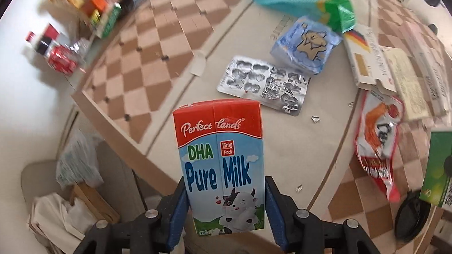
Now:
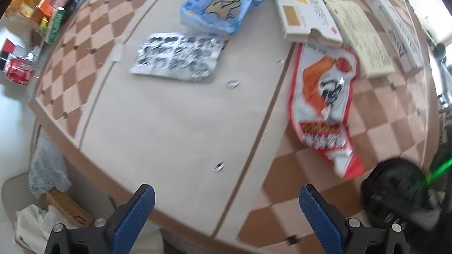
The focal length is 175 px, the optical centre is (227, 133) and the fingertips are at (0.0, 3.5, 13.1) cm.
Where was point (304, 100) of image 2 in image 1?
[365, 139]
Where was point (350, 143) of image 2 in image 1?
[391, 175]
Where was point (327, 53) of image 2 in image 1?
[383, 100]
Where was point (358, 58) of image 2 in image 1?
[403, 104]
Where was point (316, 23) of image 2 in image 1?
[378, 73]
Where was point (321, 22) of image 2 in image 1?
[381, 72]
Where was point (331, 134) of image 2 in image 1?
[381, 167]
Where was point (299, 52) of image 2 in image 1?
[364, 97]
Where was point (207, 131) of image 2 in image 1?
[293, 158]
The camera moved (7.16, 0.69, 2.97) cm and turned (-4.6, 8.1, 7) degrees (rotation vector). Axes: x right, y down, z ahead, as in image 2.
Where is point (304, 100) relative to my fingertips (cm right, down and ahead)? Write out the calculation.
Same point in image 1: (365, 139)
Lens distortion: too large to triangulate
Depth by eye ≈ 16.4 cm
Right of the camera ≈ 7.8 cm
Down from the camera ≈ -3.4 cm
Offset = (right, down, depth) - fingertips = (7.8, -3.4, 16.4) - (0.0, 3.5, 13.1) = (7.8, -6.9, 3.3) cm
Would the fingertips close on that exact spot? no
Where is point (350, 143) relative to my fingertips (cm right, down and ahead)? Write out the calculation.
Same point in image 1: (391, 175)
Lens distortion: too large to triangulate
Depth by eye ≈ 14.8 cm
Right of the camera ≈ 12.8 cm
Down from the camera ≈ 1.1 cm
Offset = (right, down, depth) - fingertips = (12.8, 1.1, 14.8) - (0.0, 3.5, 13.1) = (12.8, -2.4, 1.7) cm
Would the fingertips close on that exact spot? no
